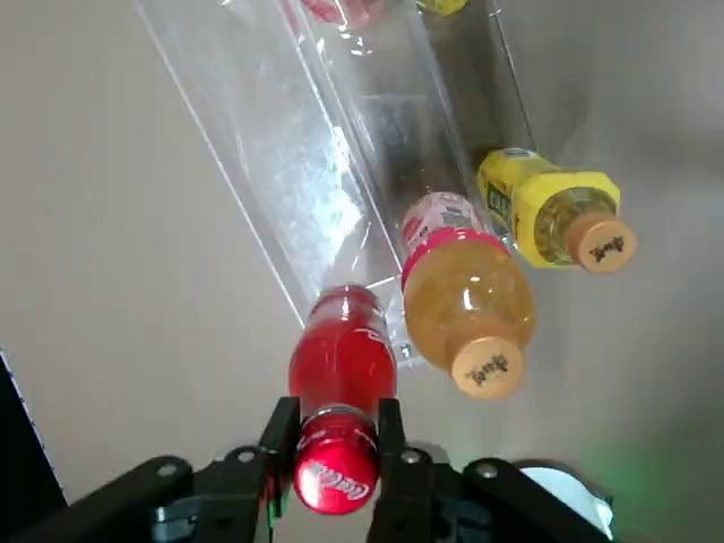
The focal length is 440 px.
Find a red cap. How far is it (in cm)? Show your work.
Position in the image: (335, 470)
Opposite edges: (335, 408), (335, 514)
Size in pixels = 514 - 408 = 106 px
Real size ≈ 2.9 cm
Distance from the camera = focal length * real size / size in pixels = 440 * 2.9 / 106 = 12.0 cm
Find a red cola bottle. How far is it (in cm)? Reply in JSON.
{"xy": [343, 368], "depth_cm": 16.7}
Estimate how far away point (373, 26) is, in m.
0.392
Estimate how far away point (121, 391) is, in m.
0.567
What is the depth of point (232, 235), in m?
0.476
